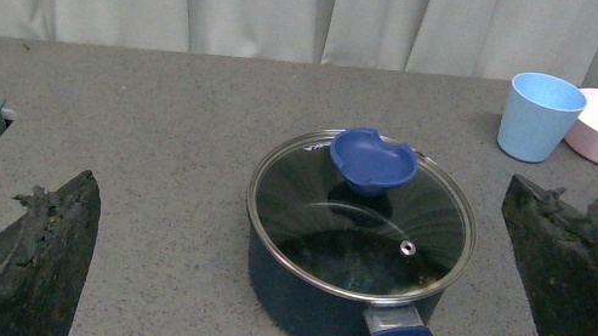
Fingertips to the pot near (314,307), what's the distance?
Answer: Close to 25.2 cm.
